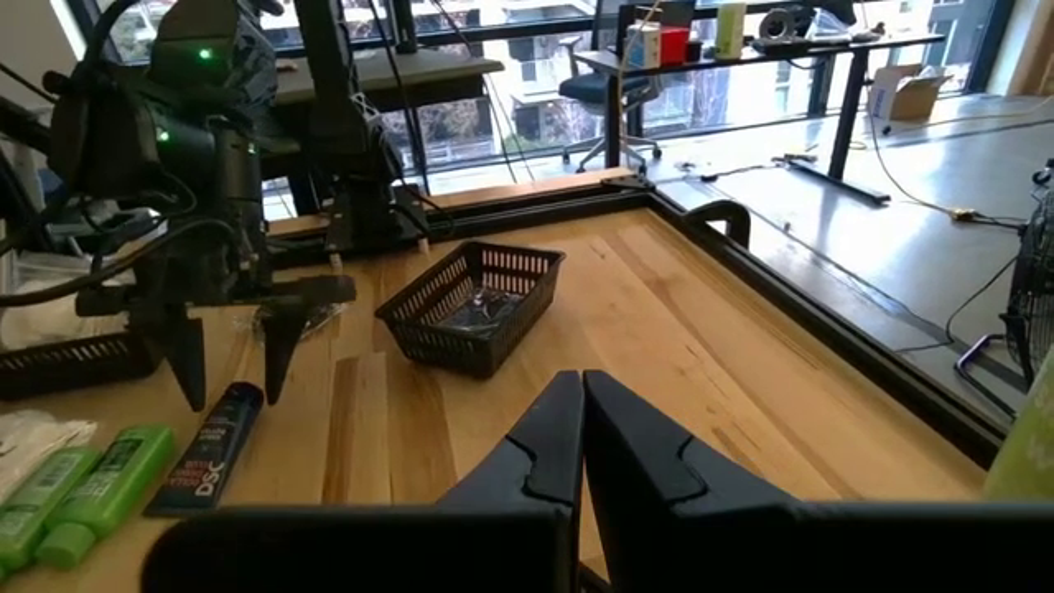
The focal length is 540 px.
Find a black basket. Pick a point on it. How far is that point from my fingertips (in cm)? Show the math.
Where the fingertips would meet: pixel (589, 388), depth ≈ 10.9 cm
Black basket: pixel (517, 270), depth ≈ 53.8 cm
Ahead = object depth − fingertip depth = 53.8 − 10.9 = 42.9 cm
Right of the fingertips ≈ -3.0 cm
Down from the fingertips ≈ -4.5 cm
Straight-line distance = √(ahead² + right² + down²) = √(42.9² + (-3.0)² + (-4.5)²) = 43.2 cm
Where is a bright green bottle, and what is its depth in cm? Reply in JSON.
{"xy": [96, 508], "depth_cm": 32.2}
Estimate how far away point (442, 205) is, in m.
0.758
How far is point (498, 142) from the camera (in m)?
3.556
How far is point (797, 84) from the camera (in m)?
3.773
